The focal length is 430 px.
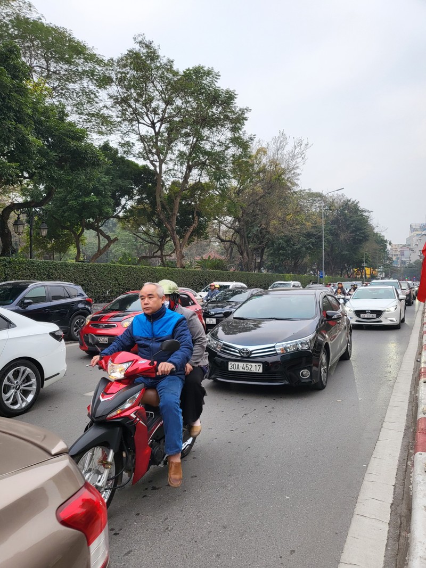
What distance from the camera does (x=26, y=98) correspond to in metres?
14.1

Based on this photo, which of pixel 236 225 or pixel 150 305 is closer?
pixel 150 305

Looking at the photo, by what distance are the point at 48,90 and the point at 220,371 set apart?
720 inches

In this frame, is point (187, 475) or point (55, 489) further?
point (187, 475)

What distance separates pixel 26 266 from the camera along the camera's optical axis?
1530cm

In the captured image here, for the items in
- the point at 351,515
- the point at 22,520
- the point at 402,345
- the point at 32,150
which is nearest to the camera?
the point at 22,520

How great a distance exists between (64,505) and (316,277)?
56414mm

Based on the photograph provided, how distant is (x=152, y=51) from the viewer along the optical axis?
74.1 ft

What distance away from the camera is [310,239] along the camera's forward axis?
52.6 metres

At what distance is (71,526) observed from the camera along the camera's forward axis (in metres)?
1.42

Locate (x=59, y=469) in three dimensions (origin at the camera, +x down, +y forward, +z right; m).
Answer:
(0.70, 1.62, -0.58)

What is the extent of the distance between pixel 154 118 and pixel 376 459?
23664 mm

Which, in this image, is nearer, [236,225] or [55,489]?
[55,489]

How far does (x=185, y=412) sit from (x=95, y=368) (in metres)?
4.95

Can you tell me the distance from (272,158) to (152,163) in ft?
38.8

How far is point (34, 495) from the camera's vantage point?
4.65 ft

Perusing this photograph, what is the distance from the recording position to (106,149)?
28859mm

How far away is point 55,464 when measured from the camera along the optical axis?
165 cm

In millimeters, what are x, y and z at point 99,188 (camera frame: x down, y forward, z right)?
(-6050, 27469, -7216)

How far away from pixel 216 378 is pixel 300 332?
54.4 inches

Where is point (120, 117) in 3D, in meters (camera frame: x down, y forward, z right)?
(-9.43, 24.56, -5.24)

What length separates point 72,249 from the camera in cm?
6188

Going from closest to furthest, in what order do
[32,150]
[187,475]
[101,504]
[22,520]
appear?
[22,520]
[101,504]
[187,475]
[32,150]
